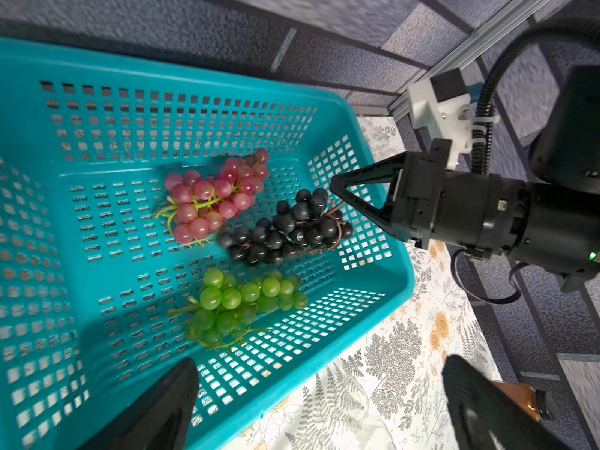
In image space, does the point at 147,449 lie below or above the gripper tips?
below

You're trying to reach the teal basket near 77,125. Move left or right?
left

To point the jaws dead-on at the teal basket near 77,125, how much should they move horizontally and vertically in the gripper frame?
0.192 m to the left / 0.062 m up

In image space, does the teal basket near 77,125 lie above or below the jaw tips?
above

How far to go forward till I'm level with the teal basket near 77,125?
0.151 m

